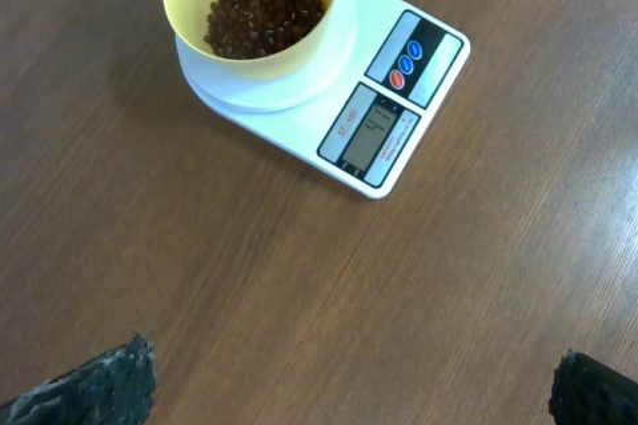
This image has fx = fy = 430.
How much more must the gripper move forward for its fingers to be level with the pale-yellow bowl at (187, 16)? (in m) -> About 0.267 meters.
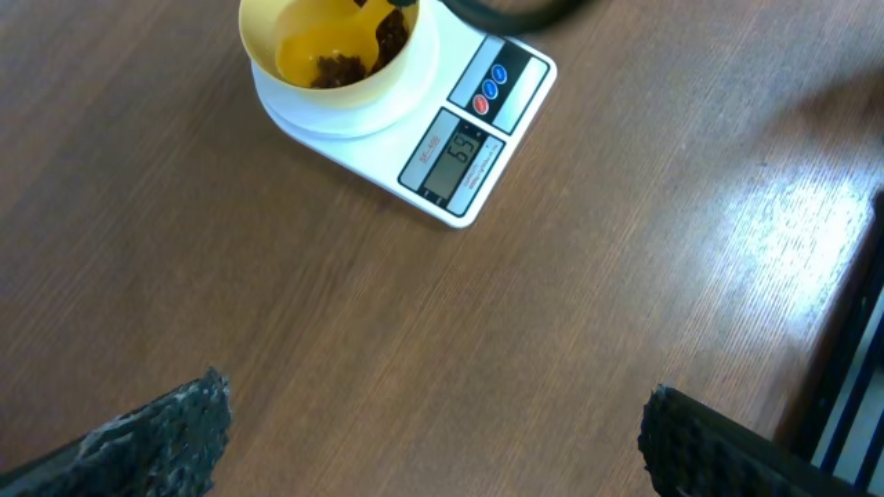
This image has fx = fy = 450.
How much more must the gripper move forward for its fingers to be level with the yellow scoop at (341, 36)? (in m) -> About 0.285 meters.
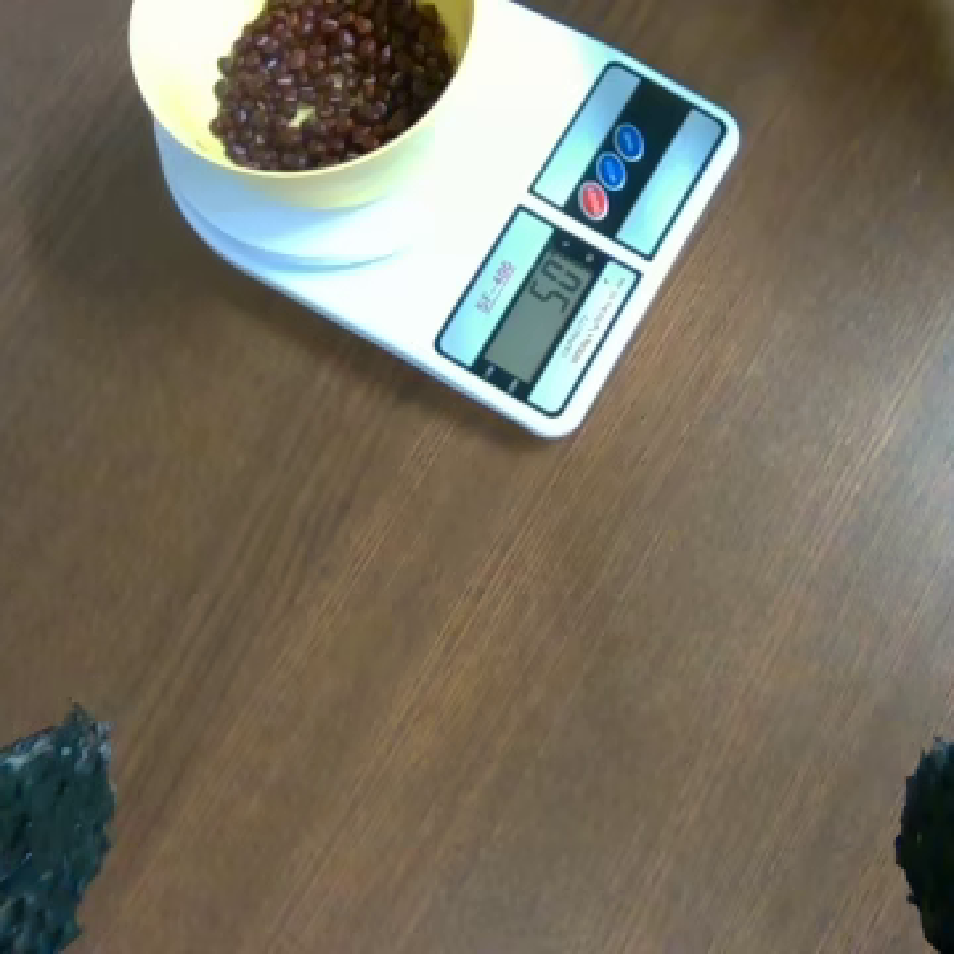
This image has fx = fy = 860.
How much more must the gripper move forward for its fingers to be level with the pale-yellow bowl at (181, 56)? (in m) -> About 0.272 meters.
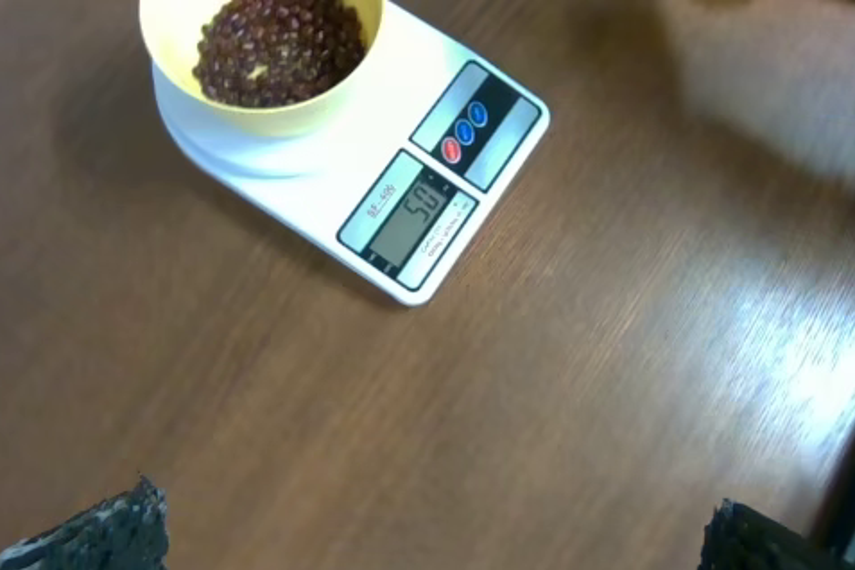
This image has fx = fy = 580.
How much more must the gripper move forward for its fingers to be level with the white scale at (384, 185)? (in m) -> About 0.263 meters.
